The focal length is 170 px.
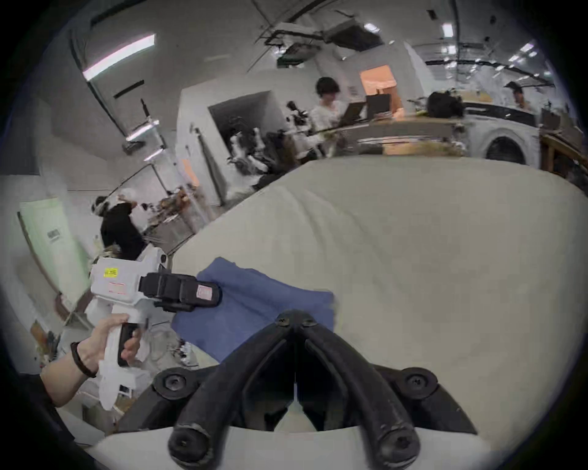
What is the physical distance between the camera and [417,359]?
13.3 cm

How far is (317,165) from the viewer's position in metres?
0.989

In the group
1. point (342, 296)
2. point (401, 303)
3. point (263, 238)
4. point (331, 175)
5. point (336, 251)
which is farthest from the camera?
point (331, 175)

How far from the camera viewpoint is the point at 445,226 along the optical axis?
0.863ft

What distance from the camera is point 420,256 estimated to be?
0.245 meters

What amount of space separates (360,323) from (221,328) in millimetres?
232

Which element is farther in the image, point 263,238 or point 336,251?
point 263,238

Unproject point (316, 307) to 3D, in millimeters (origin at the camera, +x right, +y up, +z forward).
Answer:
(36, -112, 255)

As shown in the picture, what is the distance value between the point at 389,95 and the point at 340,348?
160.6 centimetres

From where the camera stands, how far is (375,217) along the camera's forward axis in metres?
0.382

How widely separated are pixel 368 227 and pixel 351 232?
0.040 m

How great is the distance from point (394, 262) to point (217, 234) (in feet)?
2.067

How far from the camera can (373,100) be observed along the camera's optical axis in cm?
94.9

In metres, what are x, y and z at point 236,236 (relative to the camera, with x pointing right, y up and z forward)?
(-0.201, -0.002, 0.589)

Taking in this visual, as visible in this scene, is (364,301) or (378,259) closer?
(364,301)

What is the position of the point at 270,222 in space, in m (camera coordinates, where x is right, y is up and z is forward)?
(-0.076, 0.042, 0.568)

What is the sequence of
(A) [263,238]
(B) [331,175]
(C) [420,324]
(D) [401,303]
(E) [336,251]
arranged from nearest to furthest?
1. (C) [420,324]
2. (D) [401,303]
3. (E) [336,251]
4. (A) [263,238]
5. (B) [331,175]

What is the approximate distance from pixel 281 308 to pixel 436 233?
0.321 m

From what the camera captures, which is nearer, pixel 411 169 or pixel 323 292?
pixel 323 292

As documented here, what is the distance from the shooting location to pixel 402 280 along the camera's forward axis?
0.229 metres

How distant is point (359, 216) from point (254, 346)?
0.392 metres

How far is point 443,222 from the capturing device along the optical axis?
0.897 ft

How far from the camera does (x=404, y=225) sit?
1.051 ft
